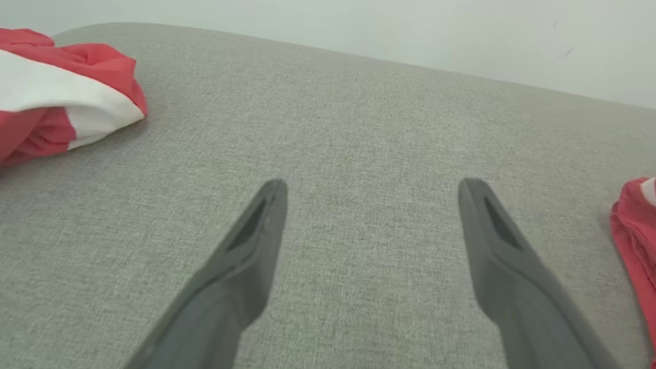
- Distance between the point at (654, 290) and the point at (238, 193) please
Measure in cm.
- About 22.2 centimeters.
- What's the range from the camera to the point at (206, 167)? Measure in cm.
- About 25.4 centimeters.
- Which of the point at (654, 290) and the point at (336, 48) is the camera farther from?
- The point at (336, 48).
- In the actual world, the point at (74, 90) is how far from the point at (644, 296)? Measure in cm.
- About 30.9 centimeters.
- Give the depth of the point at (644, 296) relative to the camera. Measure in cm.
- About 19.6 centimeters.
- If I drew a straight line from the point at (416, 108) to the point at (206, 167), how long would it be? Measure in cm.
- About 16.9 centimeters.
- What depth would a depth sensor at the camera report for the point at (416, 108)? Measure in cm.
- About 33.3 centimeters.
